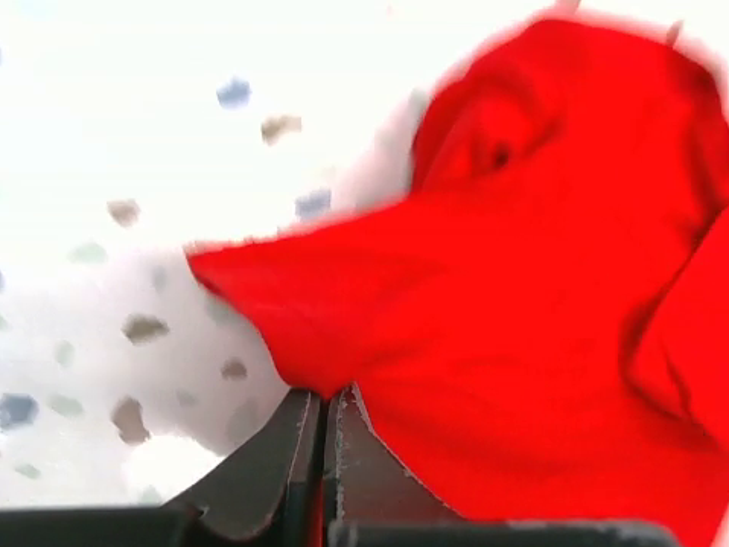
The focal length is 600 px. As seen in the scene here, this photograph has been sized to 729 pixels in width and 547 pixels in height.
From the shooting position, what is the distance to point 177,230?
0.23 meters

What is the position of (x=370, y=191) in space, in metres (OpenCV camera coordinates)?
(0.003, -0.035, 0.259)

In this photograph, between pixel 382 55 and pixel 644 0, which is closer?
pixel 382 55

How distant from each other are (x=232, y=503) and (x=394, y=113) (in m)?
0.21

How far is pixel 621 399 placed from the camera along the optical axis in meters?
0.24

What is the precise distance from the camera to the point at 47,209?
0.21 m

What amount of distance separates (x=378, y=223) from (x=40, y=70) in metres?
0.13

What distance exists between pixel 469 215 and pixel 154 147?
122 mm

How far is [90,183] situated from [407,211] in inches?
4.58

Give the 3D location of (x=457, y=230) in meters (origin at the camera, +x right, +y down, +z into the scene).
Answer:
(0.034, -0.016, 0.221)

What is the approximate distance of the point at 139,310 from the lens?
0.22 metres

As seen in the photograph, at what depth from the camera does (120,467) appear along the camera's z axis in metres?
0.22

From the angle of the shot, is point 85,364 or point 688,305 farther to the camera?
point 688,305

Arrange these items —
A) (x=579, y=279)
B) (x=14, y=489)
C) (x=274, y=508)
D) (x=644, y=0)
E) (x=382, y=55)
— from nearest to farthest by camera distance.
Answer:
(x=274, y=508) < (x=14, y=489) < (x=579, y=279) < (x=382, y=55) < (x=644, y=0)

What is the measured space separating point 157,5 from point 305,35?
58 mm

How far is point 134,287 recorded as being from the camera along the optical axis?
0.727 feet

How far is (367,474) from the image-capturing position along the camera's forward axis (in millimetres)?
86

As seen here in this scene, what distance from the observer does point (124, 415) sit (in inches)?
8.65

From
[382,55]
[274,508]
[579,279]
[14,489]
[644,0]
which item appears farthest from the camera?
[644,0]

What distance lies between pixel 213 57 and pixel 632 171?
0.17 m

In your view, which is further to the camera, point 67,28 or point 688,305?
point 688,305

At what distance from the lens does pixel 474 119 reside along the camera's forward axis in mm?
230

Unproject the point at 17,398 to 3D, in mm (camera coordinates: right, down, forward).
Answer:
(-123, 44, 206)
